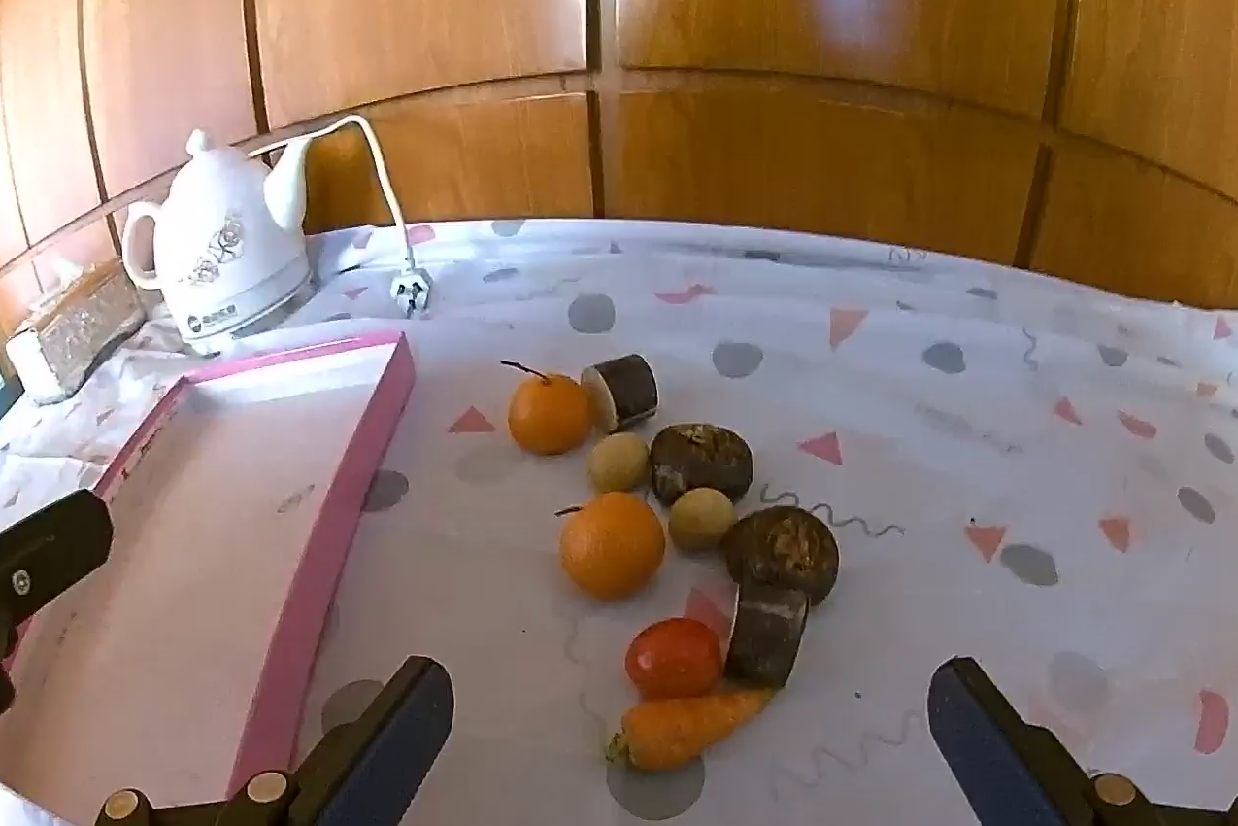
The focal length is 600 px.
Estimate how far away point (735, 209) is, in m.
0.476
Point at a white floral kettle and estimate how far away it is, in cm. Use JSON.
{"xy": [224, 256], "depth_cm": 35.5}
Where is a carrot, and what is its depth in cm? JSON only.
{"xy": [666, 734], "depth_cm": 16.3}
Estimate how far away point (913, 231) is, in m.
0.465
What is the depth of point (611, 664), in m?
0.199
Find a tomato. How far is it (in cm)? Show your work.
Position in the image: (672, 659)
Edge pixels: (626, 661), (720, 655)
Span in pixels = √((720 - 626)² + (661 - 655)²) = 94 px
Physical span ≈ 3.0 cm
Depth = focal length × physical span / span in pixels = 600 × 3.0 / 94 = 19.1 cm
